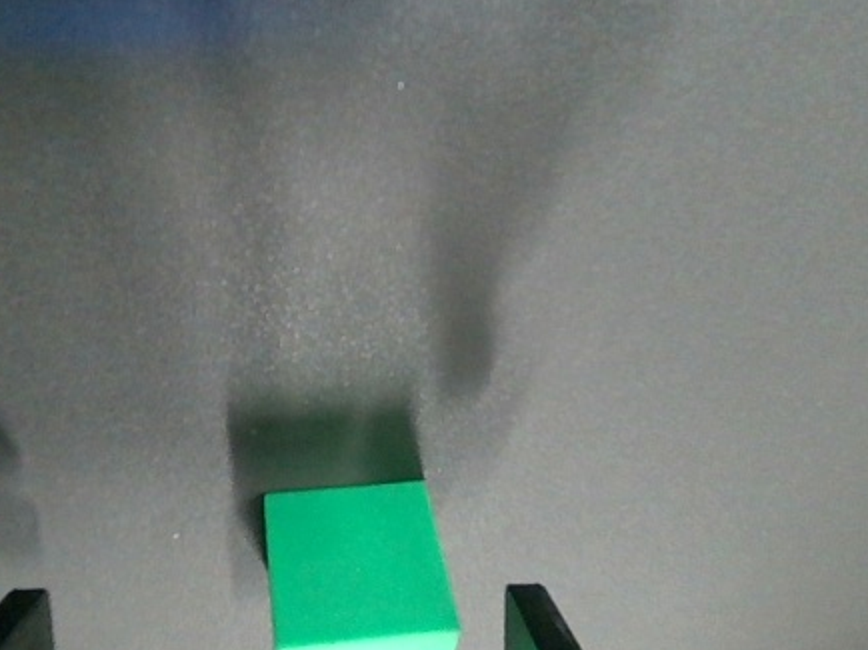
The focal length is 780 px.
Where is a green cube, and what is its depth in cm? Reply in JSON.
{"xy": [361, 595], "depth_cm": 14.8}
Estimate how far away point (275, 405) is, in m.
0.14
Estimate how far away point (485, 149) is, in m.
0.11
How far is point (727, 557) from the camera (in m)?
0.21
